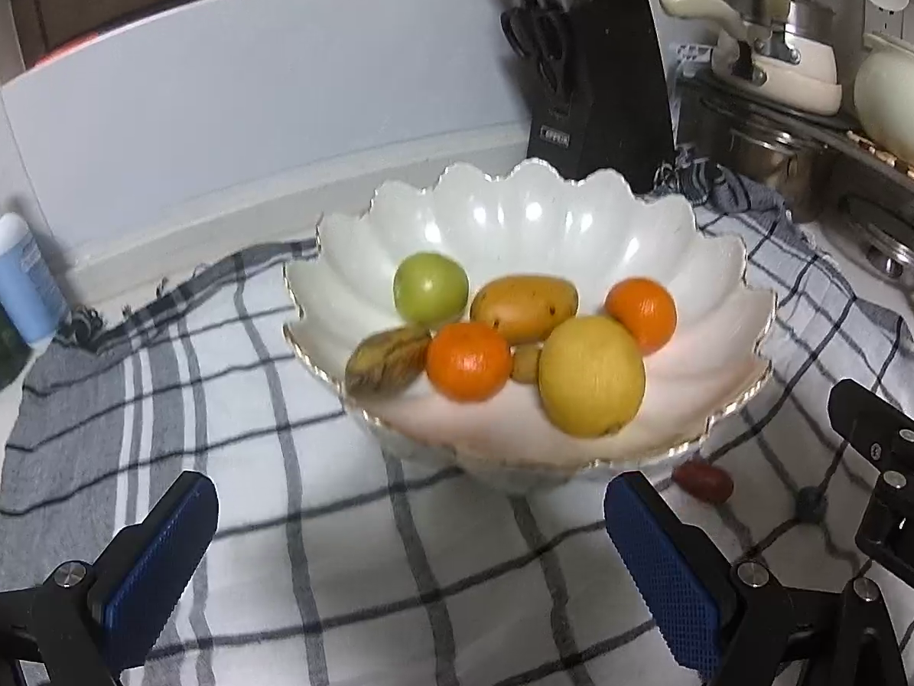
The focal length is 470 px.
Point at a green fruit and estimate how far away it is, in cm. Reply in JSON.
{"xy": [430, 285], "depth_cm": 28.1}
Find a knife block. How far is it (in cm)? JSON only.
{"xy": [613, 119], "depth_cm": 38.2}
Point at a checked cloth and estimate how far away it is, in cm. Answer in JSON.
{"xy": [384, 635], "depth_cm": 17.2}
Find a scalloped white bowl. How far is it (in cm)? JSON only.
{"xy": [588, 233], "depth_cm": 34.2}
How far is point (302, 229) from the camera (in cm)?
45.5
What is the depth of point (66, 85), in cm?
29.0
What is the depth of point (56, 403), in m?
0.293
